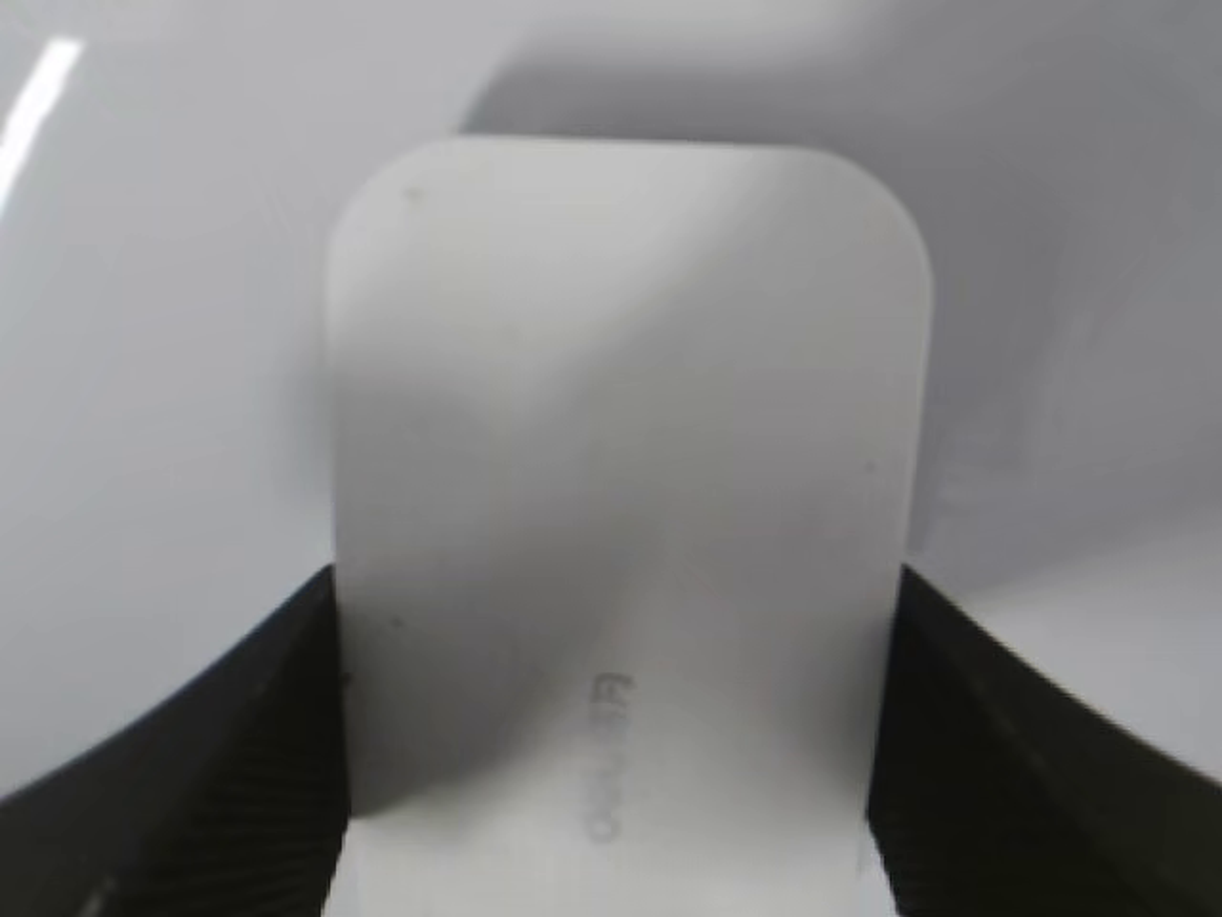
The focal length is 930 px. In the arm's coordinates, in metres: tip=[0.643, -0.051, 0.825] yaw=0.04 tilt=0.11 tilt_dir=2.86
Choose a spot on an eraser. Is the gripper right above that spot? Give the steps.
Eraser: pixel (623, 478)
Where the gripper would land: (606, 620)
Error right in the picture ≈ 0.003 m
Error up in the picture ≈ 0.027 m
Picture right, in the arm's axes = (cos(yaw), sin(yaw)) = (cos(0.04), sin(0.04)) = (0.999, 0.040)
Picture up, in the arm's axes = (-sin(yaw), cos(yaw)) = (-0.040, 0.999)
Move = error right × picture right + error up × picture up = 0.003 × (0.999, 0.040) + 0.027 × (-0.040, 0.999) = (0.002, 0.027) m
Target = tip + move = (0.643, -0.051) + (0.002, 0.027) = (0.645, -0.024) m
Distance to move = √(0.002² + 0.027²) = 0.027 m
Lined up (within 0.02 m)? 0.027 ≥ 0.02, so no
